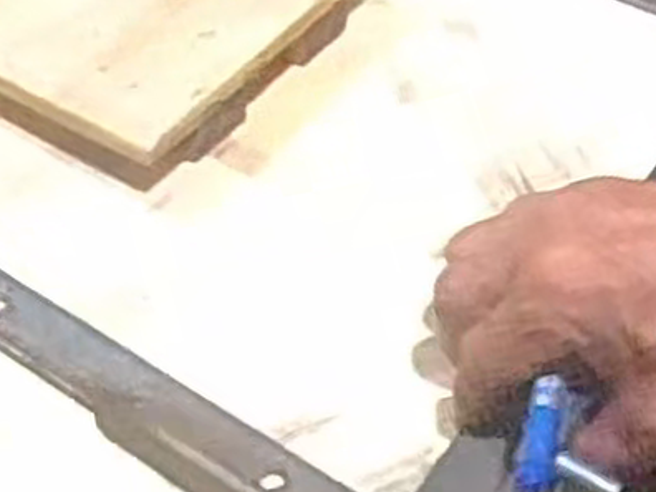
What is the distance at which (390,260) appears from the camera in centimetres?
50.3

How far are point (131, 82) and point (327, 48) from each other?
10.8 cm

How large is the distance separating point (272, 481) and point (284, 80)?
0.698 feet

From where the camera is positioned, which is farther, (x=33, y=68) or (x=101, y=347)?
(x=33, y=68)

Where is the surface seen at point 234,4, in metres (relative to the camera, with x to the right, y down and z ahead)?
(-0.042, -0.109, 0.558)

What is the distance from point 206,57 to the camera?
20.75 inches

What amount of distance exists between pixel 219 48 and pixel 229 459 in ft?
0.645

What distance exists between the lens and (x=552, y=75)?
22.86 inches

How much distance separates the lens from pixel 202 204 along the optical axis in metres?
0.515

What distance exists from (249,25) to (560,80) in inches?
5.82

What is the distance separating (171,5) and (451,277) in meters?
0.216

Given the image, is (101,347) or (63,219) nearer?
(101,347)

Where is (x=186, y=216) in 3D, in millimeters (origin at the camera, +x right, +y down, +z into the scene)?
(-59, -12, 513)

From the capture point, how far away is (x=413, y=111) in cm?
56.2

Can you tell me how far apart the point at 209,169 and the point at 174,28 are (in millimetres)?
69

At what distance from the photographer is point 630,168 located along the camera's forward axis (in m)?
0.534

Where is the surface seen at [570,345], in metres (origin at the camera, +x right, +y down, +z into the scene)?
(0.073, 0.030, 0.373)

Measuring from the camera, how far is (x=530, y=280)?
1.223ft

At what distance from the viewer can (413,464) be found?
0.428 metres

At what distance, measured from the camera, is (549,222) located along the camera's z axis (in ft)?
1.246
